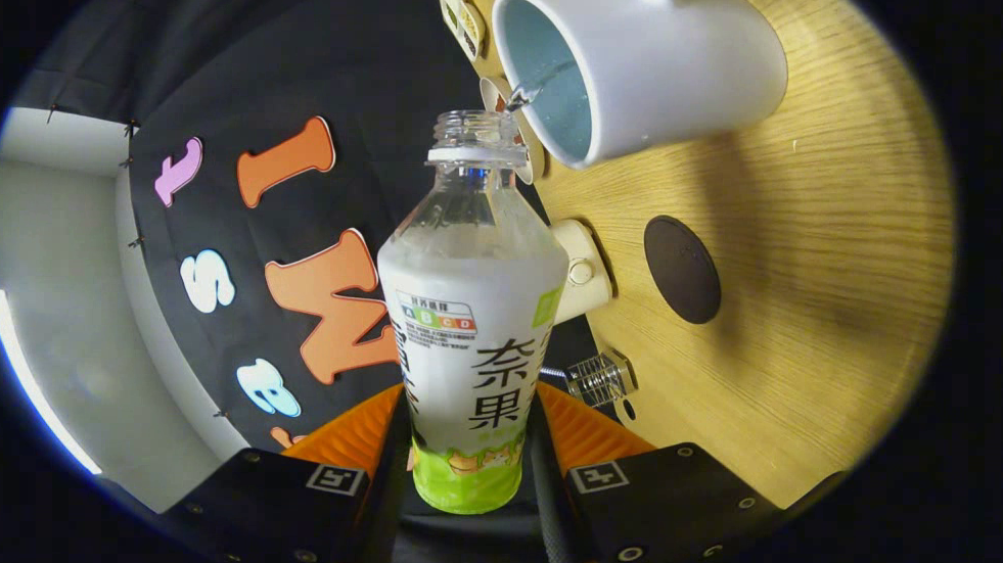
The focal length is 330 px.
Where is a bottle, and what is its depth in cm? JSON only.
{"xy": [472, 256], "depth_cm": 8.1}
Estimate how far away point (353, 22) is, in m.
0.568
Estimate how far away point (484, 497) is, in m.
0.113
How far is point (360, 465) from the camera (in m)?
0.078
